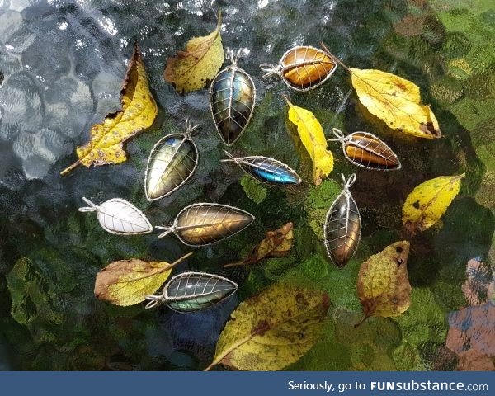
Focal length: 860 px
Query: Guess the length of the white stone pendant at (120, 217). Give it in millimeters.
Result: I'd put the white stone pendant at (120, 217) at 38 mm.
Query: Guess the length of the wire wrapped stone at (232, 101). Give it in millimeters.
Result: I'd put the wire wrapped stone at (232, 101) at 46 mm.
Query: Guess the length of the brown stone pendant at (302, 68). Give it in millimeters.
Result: I'd put the brown stone pendant at (302, 68) at 37 mm.
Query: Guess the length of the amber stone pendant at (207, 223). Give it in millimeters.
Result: I'd put the amber stone pendant at (207, 223) at 49 mm.
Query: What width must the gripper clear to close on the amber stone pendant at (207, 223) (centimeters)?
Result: That'd be about 2.0 cm.
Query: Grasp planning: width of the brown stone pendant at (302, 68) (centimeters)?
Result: Around 2.2 cm across.
